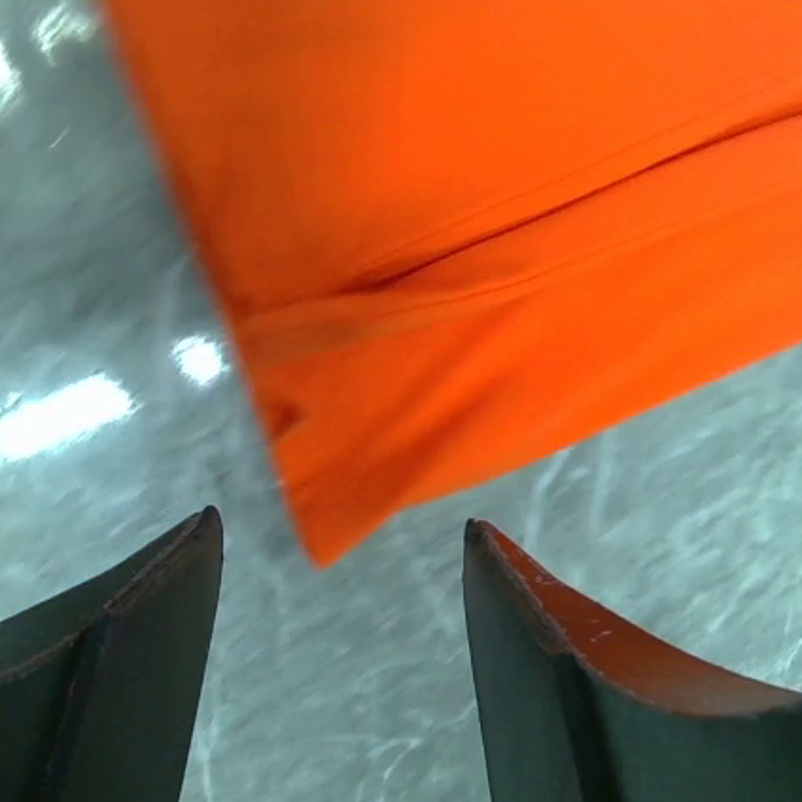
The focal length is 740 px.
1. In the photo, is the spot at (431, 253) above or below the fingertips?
Above
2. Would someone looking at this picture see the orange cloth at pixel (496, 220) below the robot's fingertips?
No
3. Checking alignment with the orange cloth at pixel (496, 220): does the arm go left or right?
Right
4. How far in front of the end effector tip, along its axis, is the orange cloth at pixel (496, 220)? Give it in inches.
Roughly 4.5 in
